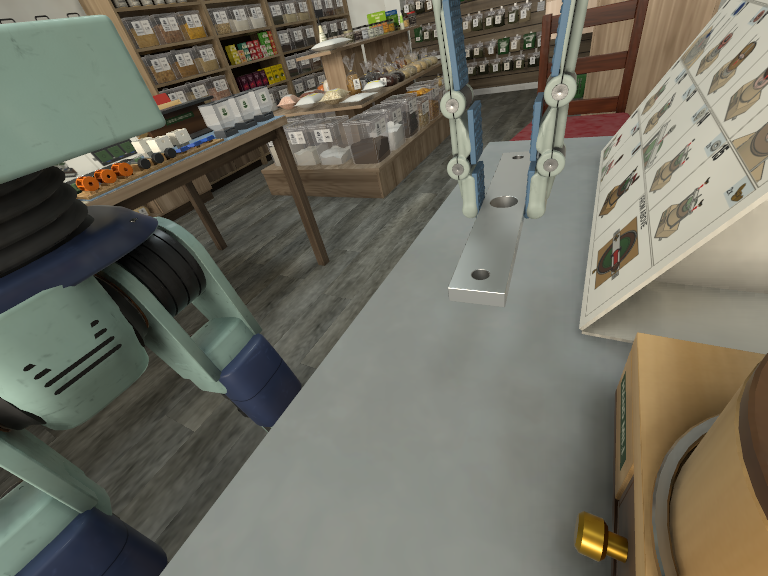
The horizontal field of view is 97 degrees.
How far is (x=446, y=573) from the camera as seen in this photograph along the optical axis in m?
0.182

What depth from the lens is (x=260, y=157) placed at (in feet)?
13.166

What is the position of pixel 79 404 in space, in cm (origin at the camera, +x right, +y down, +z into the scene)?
(-29.6, 11.3, 33.2)

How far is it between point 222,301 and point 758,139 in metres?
0.537

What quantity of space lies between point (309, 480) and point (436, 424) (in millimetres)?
97

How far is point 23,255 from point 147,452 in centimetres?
126.7

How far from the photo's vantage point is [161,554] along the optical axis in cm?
38.9

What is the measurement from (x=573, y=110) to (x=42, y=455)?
7.521 ft

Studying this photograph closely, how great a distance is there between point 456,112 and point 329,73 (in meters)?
3.134

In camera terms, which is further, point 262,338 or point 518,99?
point 518,99

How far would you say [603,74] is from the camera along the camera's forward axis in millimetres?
2269

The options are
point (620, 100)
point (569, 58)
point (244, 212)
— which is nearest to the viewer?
point (569, 58)

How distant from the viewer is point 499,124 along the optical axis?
352.9 centimetres

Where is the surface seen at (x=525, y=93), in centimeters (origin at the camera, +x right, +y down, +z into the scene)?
(181.1, -248.9, 436.2)

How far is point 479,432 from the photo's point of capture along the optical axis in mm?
238

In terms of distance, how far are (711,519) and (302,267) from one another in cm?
202.9

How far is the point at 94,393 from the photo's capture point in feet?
1.117

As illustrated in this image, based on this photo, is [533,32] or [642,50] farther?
[533,32]

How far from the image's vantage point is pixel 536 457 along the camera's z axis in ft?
0.716

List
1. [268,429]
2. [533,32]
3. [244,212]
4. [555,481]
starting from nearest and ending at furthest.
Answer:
[555,481] → [268,429] → [244,212] → [533,32]

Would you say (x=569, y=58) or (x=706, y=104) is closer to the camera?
(x=569, y=58)

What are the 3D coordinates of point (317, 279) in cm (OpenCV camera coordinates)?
(-37.1, -4.7, 190.2)

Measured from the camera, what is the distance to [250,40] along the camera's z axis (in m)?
4.091
